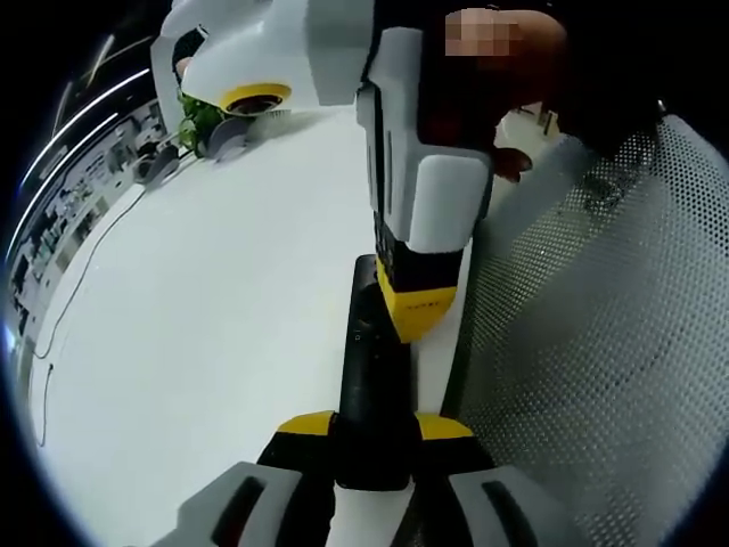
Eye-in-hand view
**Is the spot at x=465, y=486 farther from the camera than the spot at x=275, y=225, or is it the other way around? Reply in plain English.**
Between the spot at x=465, y=486 and the spot at x=275, y=225, the greater distance from the camera belongs to the spot at x=275, y=225.

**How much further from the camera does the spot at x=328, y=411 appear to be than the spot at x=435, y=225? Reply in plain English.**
From the camera, the spot at x=328, y=411 is more distant than the spot at x=435, y=225 by 1.8 in.

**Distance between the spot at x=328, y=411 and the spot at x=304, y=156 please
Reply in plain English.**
Between the spot at x=328, y=411 and the spot at x=304, y=156, the distance is 14.3 in.

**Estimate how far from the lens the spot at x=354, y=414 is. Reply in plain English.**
Seen from the camera, the spot at x=354, y=414 lies at a depth of 4.2 in.

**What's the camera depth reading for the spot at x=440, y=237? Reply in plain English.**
The estimated depth of the spot at x=440, y=237 from the camera is 2.5 in.

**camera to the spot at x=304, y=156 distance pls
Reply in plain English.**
In camera coordinates, the spot at x=304, y=156 has a depth of 12.9 in.

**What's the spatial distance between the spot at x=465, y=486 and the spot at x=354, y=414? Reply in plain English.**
The actual distance between the spot at x=465, y=486 and the spot at x=354, y=414 is close to 2.7 in.

